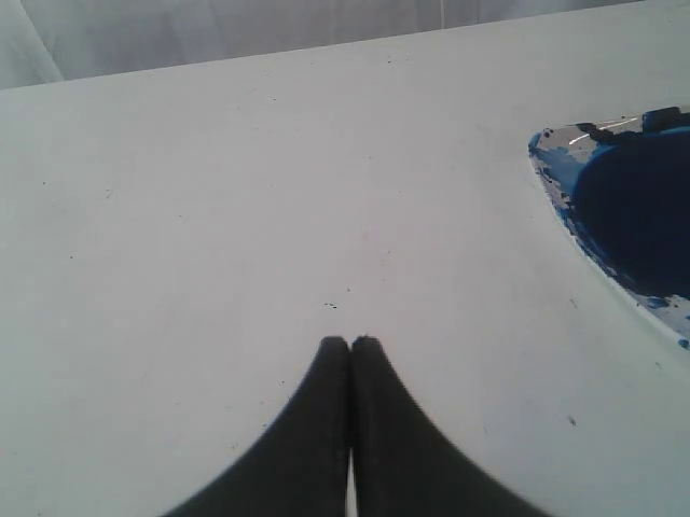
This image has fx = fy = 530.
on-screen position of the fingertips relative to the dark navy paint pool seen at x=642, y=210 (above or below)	below
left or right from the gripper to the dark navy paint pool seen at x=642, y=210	right
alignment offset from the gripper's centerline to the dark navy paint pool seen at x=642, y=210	right 18.1 cm, down 3.0 cm
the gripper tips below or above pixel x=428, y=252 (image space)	below
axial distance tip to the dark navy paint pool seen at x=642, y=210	21.2 cm
